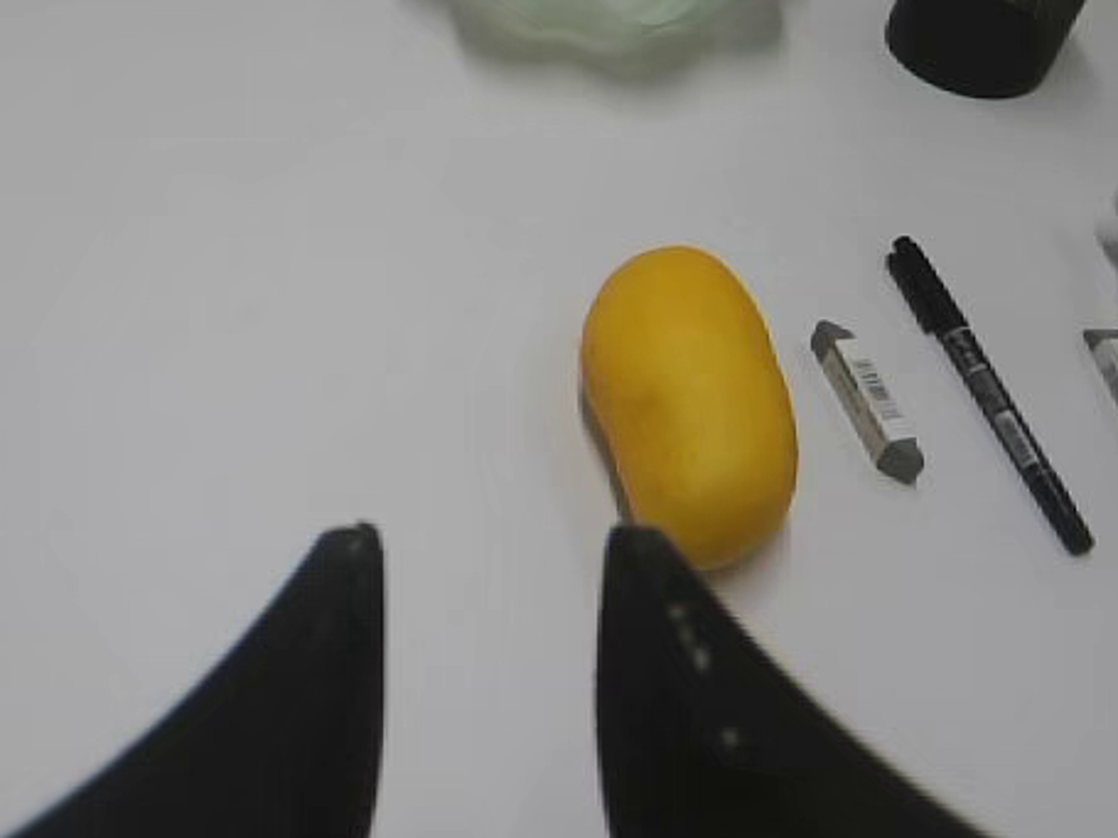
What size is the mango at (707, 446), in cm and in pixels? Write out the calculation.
True span ≈ 10.6 cm
Opposite edges: (634, 260), (750, 552)
Span in pixels = sqrt((750 - 634)^2 + (552 - 260)^2) = 314 px
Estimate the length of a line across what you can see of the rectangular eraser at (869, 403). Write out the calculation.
True span ≈ 6.5 cm
Opposite edges: (824, 319), (912, 481)
Span in pixels = sqrt((912 - 824)^2 + (481 - 319)^2) = 184 px
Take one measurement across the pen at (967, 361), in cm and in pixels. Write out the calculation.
True span ≈ 13.6 cm
Opposite edges: (895, 244), (1084, 551)
Span in pixels = sqrt((1084 - 895)^2 + (551 - 244)^2) = 361 px
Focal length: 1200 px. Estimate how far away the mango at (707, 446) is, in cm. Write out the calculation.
Distance = focal length * true span / span in pixels = 1200 * 10.6 / 314 = 40.5 cm
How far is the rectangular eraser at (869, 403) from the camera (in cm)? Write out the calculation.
Distance = focal length * true span / span in pixels = 1200 * 6.5 / 184 = 42.4 cm
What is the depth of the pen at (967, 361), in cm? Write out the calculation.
Distance = focal length * true span / span in pixels = 1200 * 13.6 / 361 = 45.2 cm
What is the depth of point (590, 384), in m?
0.409
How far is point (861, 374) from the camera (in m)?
0.432
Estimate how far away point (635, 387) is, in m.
0.387
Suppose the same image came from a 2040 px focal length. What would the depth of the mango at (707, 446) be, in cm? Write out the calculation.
Distance = focal length * true span / span in pixels = 2040 * 10.6 / 314 = 68.9 cm
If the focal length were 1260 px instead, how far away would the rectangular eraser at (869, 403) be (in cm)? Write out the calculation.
Distance = focal length * true span / span in pixels = 1260 * 6.5 / 184 = 44.5 cm
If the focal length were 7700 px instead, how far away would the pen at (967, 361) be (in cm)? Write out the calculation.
Distance = focal length * true span / span in pixels = 7700 * 13.6 / 361 = 290.1 cm
